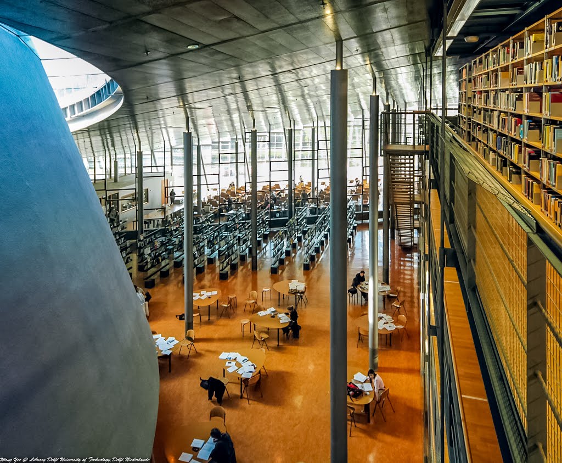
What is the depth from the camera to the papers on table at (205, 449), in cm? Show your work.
Edges: (212, 438), (201, 459)
Real size parallel to the image plane ≈ 24.7 cm
Size in pixels = √((212 - 201)² + (459 - 438)²) = 24 px
Focal length ≈ 480 px
Depth = focal length · real size / size in pixels = 480 · 24.7 / 24 = 494.0 cm
